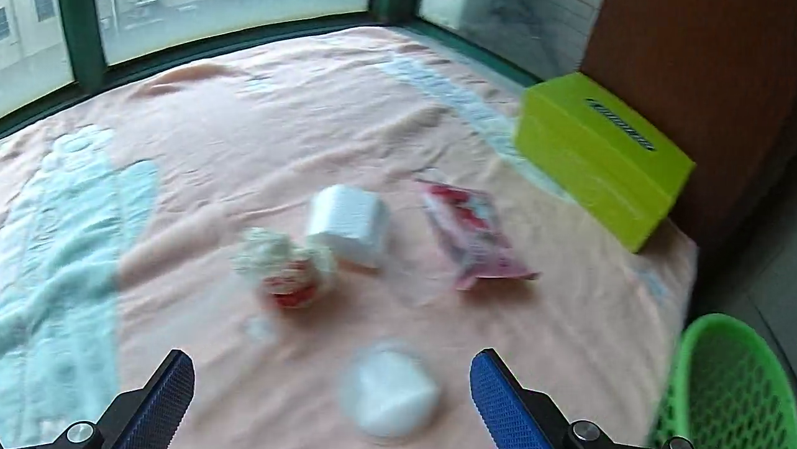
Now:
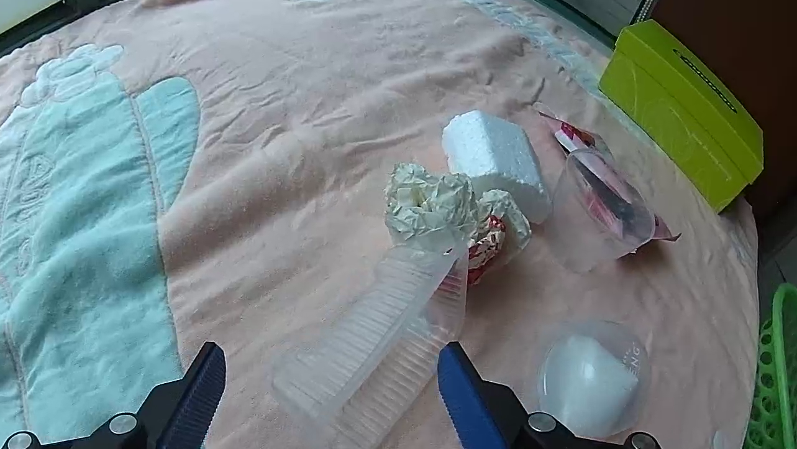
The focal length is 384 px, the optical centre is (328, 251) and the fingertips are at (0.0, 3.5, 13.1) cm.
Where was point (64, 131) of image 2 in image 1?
[69, 195]
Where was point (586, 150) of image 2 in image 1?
[444, 206]
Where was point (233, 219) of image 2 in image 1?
[160, 261]
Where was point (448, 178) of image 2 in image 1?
[275, 236]
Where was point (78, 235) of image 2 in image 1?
[71, 264]
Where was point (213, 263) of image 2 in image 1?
[145, 286]
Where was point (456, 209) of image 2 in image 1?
[267, 256]
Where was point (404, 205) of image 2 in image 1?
[242, 253]
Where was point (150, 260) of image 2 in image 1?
[111, 281]
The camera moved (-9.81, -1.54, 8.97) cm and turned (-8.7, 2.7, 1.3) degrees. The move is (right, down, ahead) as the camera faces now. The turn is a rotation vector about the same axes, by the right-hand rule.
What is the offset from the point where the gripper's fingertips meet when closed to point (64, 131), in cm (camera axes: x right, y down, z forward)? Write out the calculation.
Same point in image 1: (69, 195)
Lens distortion: too large to triangulate
Depth ≈ 20.9 cm
Right of the camera ≈ -18.3 cm
Down from the camera ≈ -8.3 cm
Offset = (right, down, depth) - fingertips = (-18.3, -8.3, 20.9) - (0.0, 3.5, 13.1) = (-18.3, -11.8, 7.8) cm
Would closing now pinch that exact spot? no
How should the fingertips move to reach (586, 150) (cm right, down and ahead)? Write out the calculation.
Same point in image 1: (444, 206)
Lens distortion: too large to triangulate
Depth ≈ 21.4 cm
Right of the camera ≈ 17.7 cm
Down from the camera ≈ -7.0 cm
Offset = (right, down, depth) - fingertips = (17.7, -7.0, 21.4) - (0.0, 3.5, 13.1) = (17.7, -10.5, 8.3) cm
Would closing now pinch that exact spot? no
